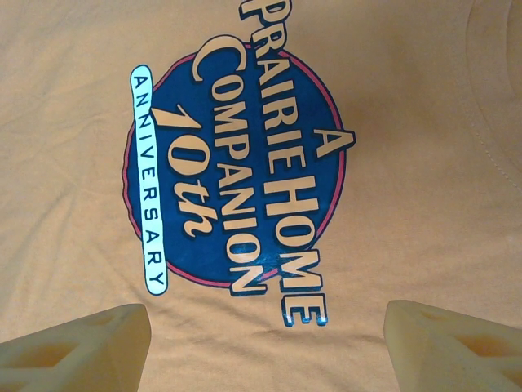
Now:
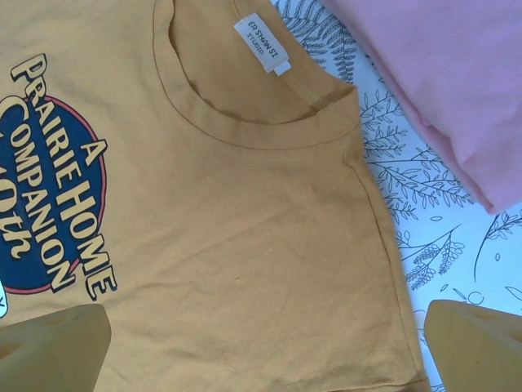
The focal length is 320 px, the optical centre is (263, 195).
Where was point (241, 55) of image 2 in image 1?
out of view
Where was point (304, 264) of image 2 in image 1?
out of view
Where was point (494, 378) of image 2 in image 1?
on the gripper
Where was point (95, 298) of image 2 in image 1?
[290, 324]
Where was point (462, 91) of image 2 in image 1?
out of view
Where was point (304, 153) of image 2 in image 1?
out of view
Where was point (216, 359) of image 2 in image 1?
out of view
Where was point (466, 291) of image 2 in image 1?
out of view
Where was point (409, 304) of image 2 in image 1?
out of view
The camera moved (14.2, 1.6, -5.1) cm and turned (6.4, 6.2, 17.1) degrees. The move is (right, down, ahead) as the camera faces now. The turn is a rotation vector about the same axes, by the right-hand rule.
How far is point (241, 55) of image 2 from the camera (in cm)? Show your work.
Match in image 1: out of view, so can't triangulate
Depth ~ 21.3 cm
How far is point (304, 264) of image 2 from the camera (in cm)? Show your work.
Match in image 1: out of view, so can't triangulate
Depth ~ 18.8 cm
